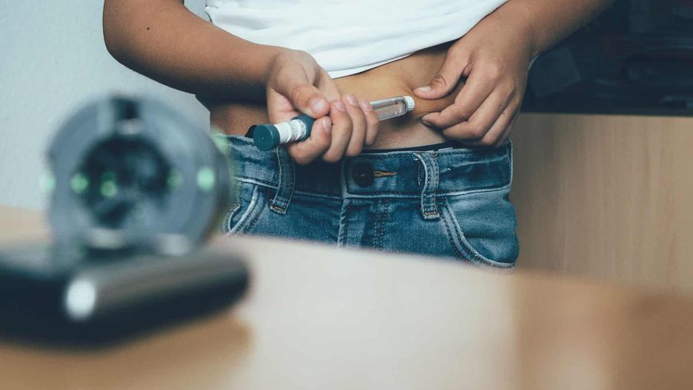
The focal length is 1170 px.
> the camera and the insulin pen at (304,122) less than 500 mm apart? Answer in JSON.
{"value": false}
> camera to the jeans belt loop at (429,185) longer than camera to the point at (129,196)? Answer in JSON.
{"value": true}
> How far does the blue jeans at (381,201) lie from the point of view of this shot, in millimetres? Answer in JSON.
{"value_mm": 1225}
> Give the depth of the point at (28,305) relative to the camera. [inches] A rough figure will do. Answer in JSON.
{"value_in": 25}
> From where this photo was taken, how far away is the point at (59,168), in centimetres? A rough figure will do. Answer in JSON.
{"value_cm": 69}
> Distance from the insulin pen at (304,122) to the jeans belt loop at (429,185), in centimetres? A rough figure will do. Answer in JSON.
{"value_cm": 23}
